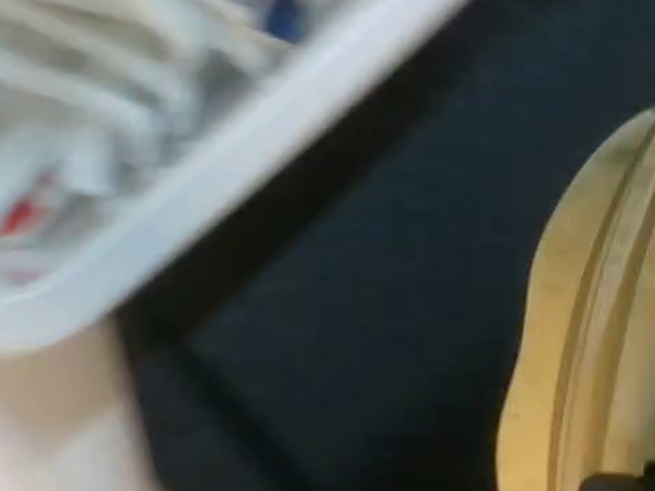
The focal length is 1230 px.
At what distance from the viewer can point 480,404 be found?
0.363m

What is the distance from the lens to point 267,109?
282mm

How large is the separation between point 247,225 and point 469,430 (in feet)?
0.289

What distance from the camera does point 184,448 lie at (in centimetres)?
34.6

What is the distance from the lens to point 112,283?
26.5 centimetres

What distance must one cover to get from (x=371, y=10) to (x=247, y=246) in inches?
3.61

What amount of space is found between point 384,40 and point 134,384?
124mm

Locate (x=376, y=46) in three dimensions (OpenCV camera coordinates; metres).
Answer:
(0.011, -0.047, 0.292)

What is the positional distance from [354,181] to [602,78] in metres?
0.087

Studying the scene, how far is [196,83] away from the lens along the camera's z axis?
305 millimetres

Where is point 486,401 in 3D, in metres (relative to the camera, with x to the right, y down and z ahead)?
(0.046, 0.046, 0.364)

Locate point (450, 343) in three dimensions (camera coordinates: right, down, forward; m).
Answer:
(0.036, 0.029, 0.364)

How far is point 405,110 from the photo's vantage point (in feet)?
1.226

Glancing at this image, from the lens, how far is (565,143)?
0.382 meters

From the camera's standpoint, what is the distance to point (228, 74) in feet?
1.007

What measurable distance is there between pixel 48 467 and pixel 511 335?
14.1 centimetres

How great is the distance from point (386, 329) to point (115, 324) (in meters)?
0.079

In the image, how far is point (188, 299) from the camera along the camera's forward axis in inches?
13.84
